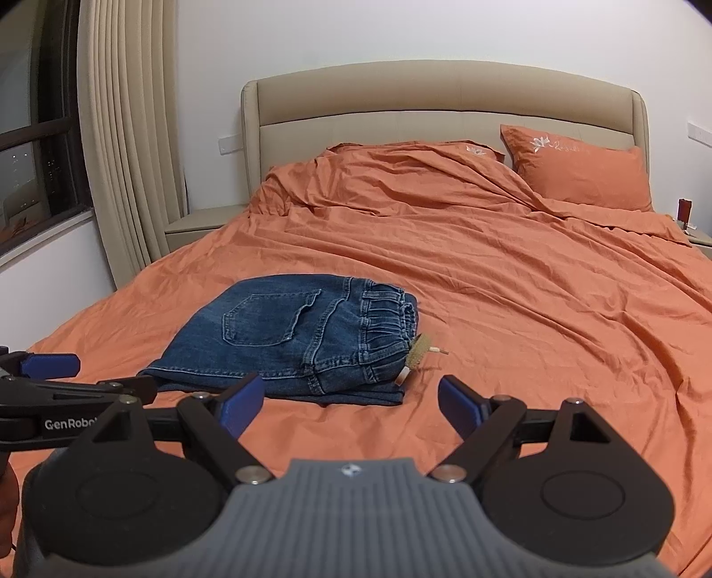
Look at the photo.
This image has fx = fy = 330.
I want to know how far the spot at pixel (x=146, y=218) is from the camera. 1279mm.
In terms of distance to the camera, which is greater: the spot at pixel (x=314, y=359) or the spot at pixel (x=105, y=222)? The spot at pixel (x=105, y=222).
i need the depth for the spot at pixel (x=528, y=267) 599mm.
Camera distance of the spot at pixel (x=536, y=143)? 1025mm.
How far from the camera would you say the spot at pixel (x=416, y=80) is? 1154mm.
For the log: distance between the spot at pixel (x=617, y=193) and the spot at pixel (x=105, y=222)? 2067mm.
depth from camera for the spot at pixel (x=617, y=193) 905mm.
